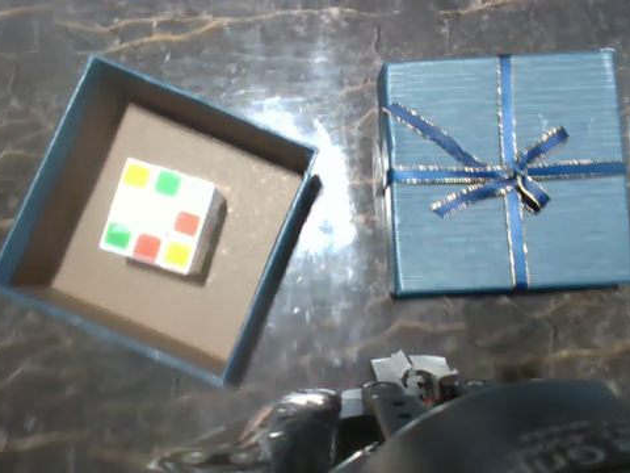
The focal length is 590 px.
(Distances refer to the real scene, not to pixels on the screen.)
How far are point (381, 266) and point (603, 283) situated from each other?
0.459ft

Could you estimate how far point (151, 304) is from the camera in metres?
0.40

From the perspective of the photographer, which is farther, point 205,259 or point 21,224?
point 205,259

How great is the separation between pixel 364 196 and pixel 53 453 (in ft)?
0.90

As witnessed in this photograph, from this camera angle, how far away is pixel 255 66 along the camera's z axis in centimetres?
42.2

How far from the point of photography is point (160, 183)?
353 millimetres

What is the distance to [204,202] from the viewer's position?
13.93 inches

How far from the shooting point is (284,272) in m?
0.41

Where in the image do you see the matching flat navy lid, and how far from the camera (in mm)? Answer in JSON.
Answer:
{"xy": [507, 171], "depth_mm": 383}

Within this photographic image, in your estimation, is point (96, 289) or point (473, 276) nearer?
point (473, 276)

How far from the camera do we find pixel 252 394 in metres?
0.40

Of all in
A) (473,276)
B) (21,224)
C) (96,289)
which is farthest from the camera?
(96,289)

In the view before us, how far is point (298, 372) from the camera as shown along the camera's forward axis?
0.40m

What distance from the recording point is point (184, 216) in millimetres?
352

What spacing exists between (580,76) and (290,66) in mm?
192

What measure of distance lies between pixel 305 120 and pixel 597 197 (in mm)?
199

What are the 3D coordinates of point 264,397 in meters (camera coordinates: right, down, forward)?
(-0.034, 0.109, 0.402)

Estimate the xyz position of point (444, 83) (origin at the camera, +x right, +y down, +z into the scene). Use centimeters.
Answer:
(8.4, -9.9, 38.9)
